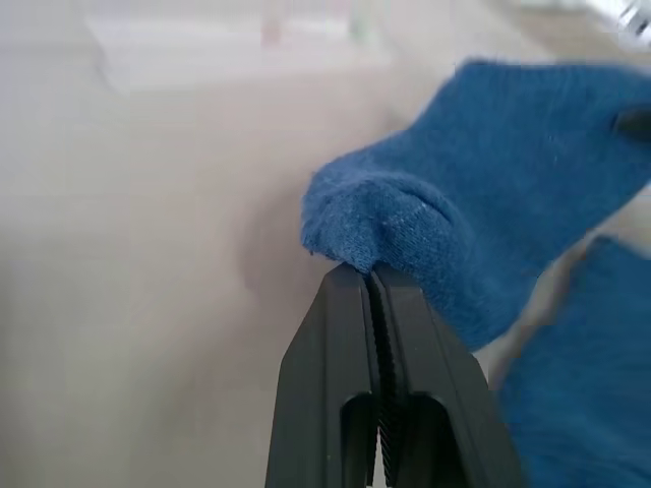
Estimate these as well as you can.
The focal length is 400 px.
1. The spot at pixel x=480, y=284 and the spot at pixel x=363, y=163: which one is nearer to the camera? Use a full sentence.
Of the spot at pixel x=480, y=284 and the spot at pixel x=363, y=163, the lower depth value goes to the spot at pixel x=480, y=284.
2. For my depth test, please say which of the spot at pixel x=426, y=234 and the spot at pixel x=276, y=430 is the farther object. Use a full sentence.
Out of the spot at pixel x=426, y=234 and the spot at pixel x=276, y=430, the one further from the camera is the spot at pixel x=426, y=234.
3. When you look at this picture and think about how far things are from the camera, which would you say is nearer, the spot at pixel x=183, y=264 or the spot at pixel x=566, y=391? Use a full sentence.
Looking at the spot at pixel x=183, y=264 and the spot at pixel x=566, y=391, the camera sits closer to the spot at pixel x=183, y=264.
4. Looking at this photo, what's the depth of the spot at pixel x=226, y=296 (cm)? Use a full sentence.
The camera is separated from the spot at pixel x=226, y=296 by 12.2 cm.
